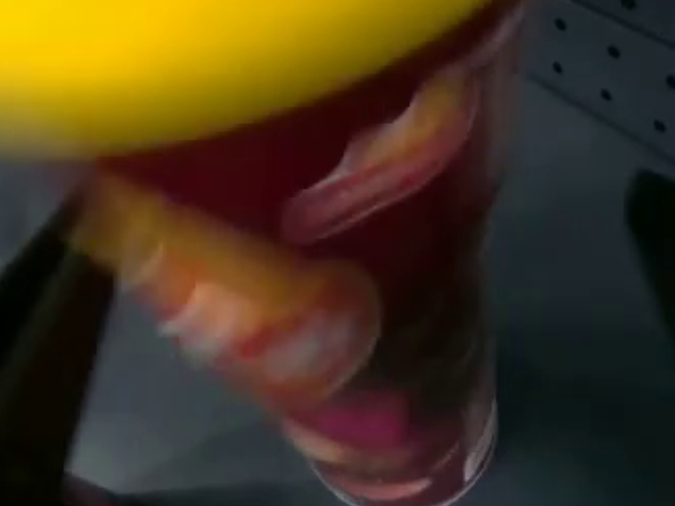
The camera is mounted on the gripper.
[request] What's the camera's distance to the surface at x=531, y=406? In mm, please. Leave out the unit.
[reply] 214
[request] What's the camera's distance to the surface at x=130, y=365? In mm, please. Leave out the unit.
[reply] 240
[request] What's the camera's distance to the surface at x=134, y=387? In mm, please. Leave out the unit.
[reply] 235
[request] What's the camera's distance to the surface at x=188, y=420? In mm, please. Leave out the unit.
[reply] 226
